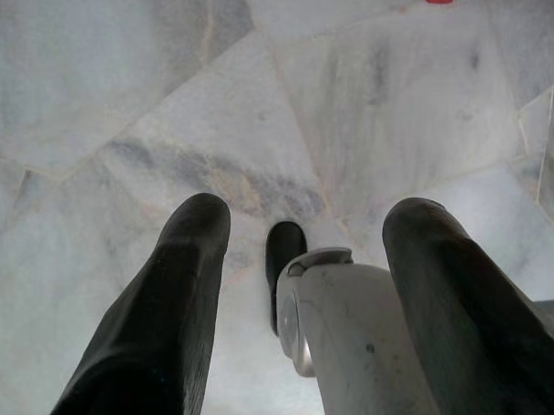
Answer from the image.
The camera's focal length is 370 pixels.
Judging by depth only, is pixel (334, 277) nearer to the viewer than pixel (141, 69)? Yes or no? Yes.
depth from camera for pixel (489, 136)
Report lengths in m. Approximately 0.658m.
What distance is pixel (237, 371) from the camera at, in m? Approximately 0.653m.
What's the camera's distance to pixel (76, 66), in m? Approximately 0.659m.
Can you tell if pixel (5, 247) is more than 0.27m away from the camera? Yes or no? Yes.
